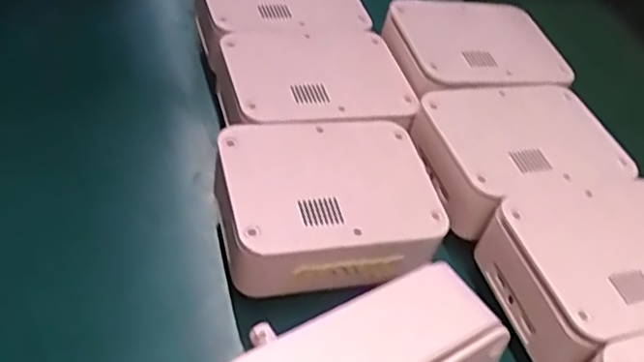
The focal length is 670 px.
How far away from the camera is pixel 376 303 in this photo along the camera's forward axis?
305mm

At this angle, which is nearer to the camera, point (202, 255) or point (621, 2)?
point (202, 255)

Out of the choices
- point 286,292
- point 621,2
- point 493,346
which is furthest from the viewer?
point 621,2

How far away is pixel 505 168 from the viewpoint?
1.340ft

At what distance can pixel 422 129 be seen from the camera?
44.5cm

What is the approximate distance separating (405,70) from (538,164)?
118mm

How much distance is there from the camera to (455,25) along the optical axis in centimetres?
49.5

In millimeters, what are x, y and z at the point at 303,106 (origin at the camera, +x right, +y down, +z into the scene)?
(-12, -49, 442)

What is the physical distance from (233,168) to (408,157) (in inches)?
4.66

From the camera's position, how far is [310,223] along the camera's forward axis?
380 mm

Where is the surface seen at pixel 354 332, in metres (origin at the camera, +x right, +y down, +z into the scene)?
(0.015, 0.069, 0.307)

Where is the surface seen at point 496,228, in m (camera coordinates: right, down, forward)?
(0.103, 0.028, 0.396)

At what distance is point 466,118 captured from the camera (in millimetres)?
438

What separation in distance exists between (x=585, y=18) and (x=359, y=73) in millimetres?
355

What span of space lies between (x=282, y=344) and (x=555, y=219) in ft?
0.614

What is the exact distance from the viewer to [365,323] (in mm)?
307

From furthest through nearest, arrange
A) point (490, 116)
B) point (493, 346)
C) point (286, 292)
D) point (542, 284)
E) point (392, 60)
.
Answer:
point (392, 60), point (490, 116), point (286, 292), point (542, 284), point (493, 346)

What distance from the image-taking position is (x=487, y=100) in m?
0.458

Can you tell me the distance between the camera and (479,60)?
19.01 inches

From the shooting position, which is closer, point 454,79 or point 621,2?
point 454,79

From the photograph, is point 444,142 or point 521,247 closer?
point 521,247

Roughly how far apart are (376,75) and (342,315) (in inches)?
8.92

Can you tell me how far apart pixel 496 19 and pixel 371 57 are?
0.106 meters
